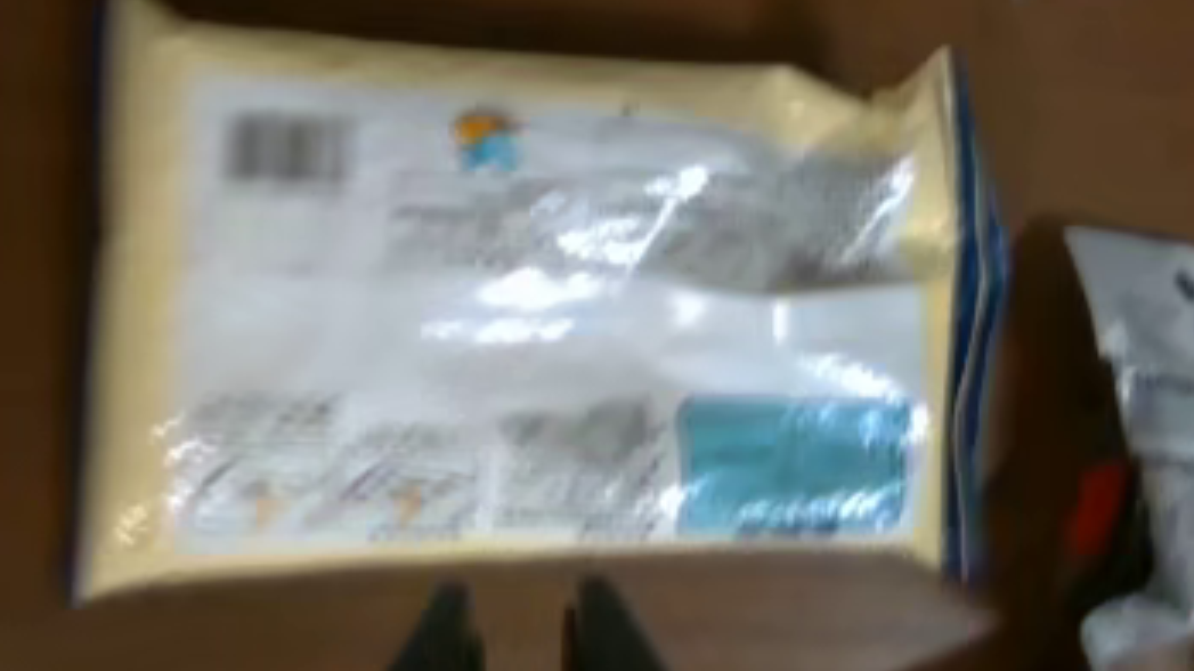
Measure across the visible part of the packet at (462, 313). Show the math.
Actual size ≈ 21.6 cm
Opposite edges: (99, 294), (987, 342)
Size in the image = √((987 - 99)² + (342 - 294)²) = 889 px
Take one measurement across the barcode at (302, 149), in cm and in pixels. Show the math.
Actual size ≈ 2.6 cm
Opposite edges: (228, 146), (348, 152)
Size in the image = √((348 - 228)² + (152 - 146)²) = 120 px
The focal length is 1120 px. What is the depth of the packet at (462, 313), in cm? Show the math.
Depth = focal length · actual size / size in the image = 1120 · 21.6 / 889 = 27.2 cm
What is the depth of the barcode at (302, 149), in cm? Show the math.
Depth = focal length · actual size / size in the image = 1120 · 2.6 / 120 = 24.3 cm
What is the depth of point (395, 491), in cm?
25.2
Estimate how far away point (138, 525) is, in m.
0.25
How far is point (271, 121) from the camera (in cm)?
24.1
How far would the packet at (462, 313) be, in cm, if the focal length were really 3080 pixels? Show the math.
Depth = focal length · actual size / size in the image = 3080 · 21.6 / 889 = 74.8 cm
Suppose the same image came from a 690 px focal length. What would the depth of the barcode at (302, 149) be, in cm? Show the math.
Depth = focal length · actual size / size in the image = 690 · 2.6 / 120 = 14.9 cm
